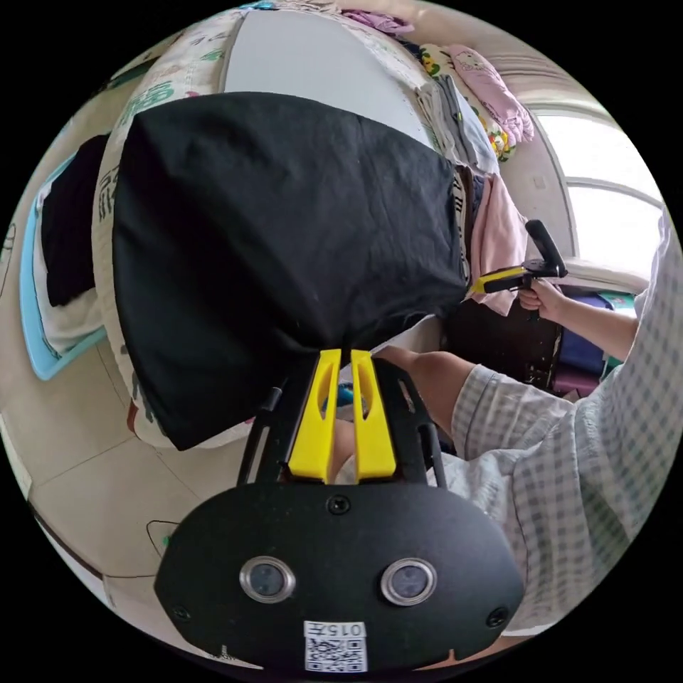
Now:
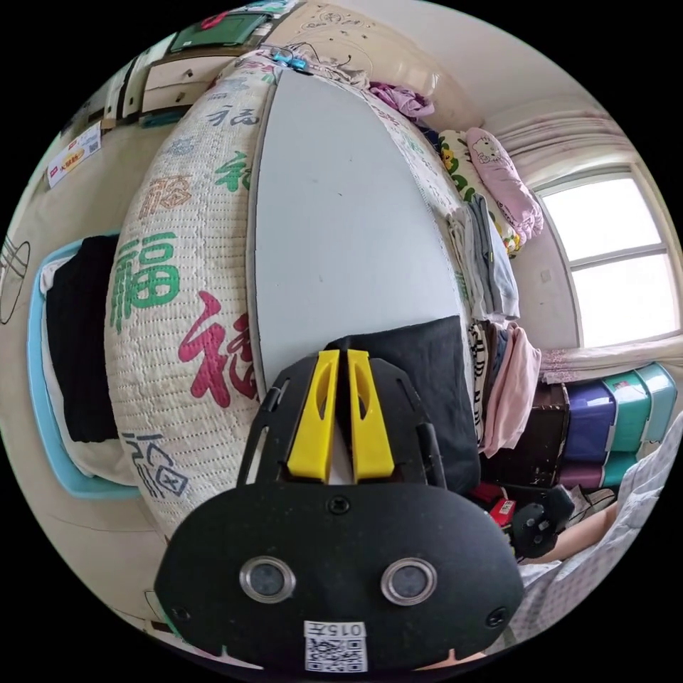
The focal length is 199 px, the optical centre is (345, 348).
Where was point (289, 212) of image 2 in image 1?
out of view
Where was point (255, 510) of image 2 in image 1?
on the gripper
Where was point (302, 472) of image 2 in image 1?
on the gripper
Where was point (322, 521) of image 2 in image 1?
on the gripper
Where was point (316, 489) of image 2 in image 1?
on the gripper
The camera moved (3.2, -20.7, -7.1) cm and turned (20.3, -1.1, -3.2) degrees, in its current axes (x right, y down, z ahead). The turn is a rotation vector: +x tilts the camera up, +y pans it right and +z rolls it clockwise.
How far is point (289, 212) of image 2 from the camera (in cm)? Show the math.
Match in image 1: out of view, so can't triangulate
Depth by eye ≈ 20.8 cm
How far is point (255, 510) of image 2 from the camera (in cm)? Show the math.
Match in image 1: it moves with the camera, so can't triangulate
Depth by eye ≈ 4.2 cm
